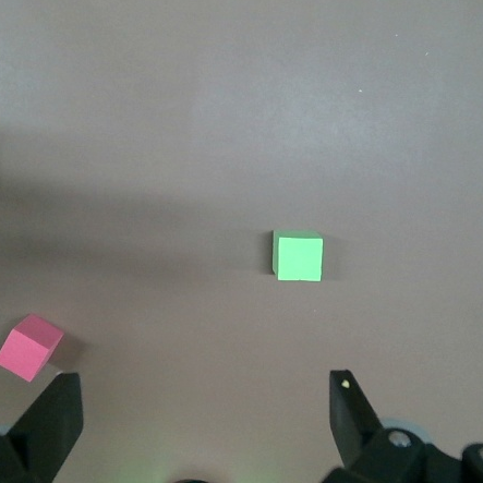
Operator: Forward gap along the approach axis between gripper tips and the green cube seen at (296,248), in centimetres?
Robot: Around 40.2 cm.
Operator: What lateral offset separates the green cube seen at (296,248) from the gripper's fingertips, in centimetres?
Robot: Right by 9.6 cm.
